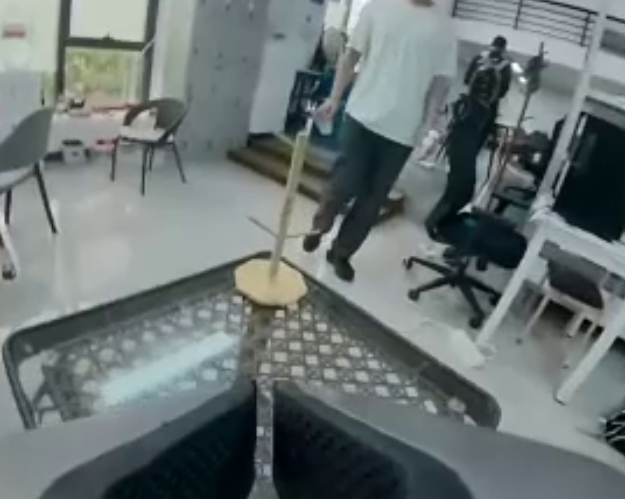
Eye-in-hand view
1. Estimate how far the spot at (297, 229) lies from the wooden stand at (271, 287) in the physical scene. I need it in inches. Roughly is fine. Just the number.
68
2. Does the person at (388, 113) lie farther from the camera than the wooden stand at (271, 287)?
Yes.
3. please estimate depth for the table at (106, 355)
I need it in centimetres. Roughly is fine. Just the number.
49
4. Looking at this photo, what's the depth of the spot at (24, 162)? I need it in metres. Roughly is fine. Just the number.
1.18
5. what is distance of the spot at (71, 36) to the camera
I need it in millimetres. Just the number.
2274
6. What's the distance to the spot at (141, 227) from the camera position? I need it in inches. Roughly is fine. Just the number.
77
